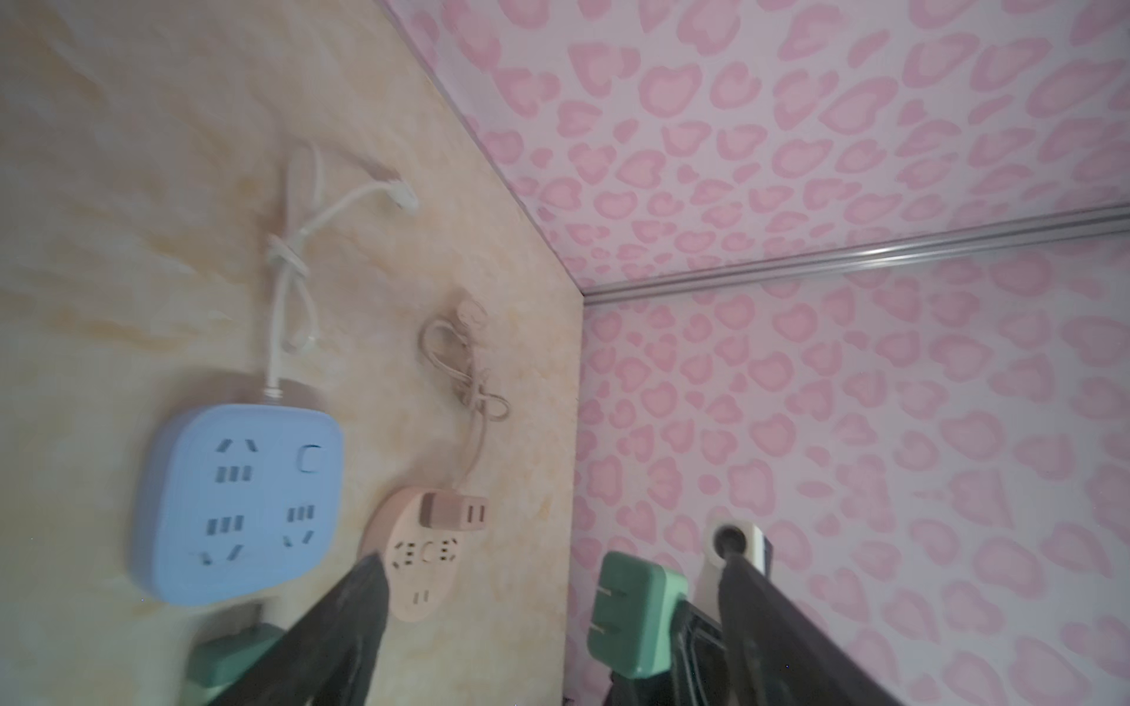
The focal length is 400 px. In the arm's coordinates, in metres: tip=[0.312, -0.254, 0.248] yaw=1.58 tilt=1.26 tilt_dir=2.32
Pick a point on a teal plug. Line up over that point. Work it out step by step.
Teal plug: at (641, 592)
Going straight down, the gripper lands at: (72, 520)
Offset right in the image ≈ 0.093 m
Offset up in the image ≈ -0.027 m
Image right, in the arm's axes = (cos(yaw), sin(yaw)) = (cos(1.58), sin(1.58)) = (-0.009, 1.000)
Image up, in the arm's axes = (-sin(yaw), cos(yaw)) = (-1.000, -0.009)
Move = offset right × image right + offset up × image up = 0.093 × (-0.009, 1.000) + (-0.027) × (-1.000, -0.009) = (0.026, 0.093) m
Target = tip + move = (0.312, -0.254) + (0.026, 0.093) = (0.338, -0.161) m
Length of the move = √(0.026² + 0.093²) = 0.097 m
Lined up before moving (within 0.02 m)? 0.097 ≥ 0.02, so no
